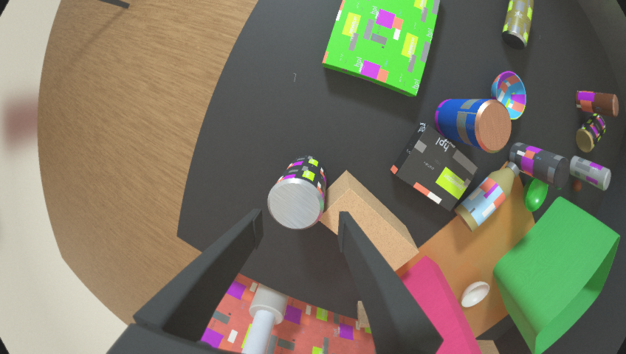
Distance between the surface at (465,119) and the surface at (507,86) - 0.206 m
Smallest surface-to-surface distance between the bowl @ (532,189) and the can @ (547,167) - 0.033 m
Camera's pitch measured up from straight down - 19°
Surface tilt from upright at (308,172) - 0°
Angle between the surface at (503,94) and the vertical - 90°
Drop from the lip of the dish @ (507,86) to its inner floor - 0.030 m
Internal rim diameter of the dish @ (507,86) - 0.081 m
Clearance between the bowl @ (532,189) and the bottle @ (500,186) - 0.056 m
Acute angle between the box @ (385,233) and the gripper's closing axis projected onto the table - 40°
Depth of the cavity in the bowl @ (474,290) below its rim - 0.030 m
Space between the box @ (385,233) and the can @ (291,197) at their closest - 0.008 m
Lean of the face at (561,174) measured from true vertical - 88°
